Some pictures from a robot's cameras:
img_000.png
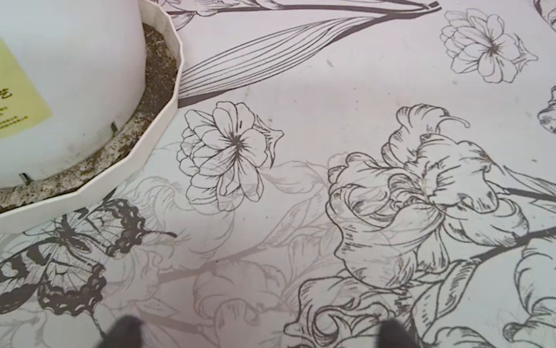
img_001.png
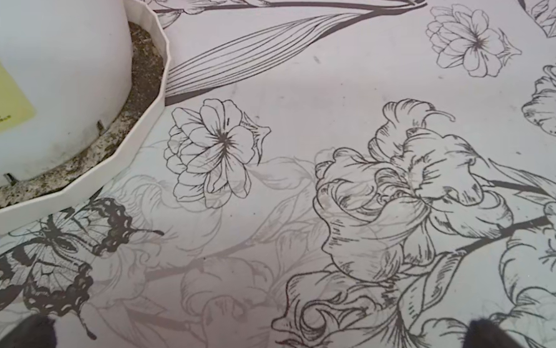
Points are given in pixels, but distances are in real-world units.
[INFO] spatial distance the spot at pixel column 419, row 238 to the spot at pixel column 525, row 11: 189 mm
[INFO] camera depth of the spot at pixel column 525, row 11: 281 mm
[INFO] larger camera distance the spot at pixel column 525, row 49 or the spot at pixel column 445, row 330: the spot at pixel column 525, row 49
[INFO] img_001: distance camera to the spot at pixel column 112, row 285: 184 mm
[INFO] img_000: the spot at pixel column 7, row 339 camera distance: 174 mm
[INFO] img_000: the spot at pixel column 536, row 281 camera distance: 189 mm
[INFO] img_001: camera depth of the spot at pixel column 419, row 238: 197 mm
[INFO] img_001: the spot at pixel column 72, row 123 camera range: 195 mm
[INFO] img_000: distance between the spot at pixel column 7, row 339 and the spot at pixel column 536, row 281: 216 mm
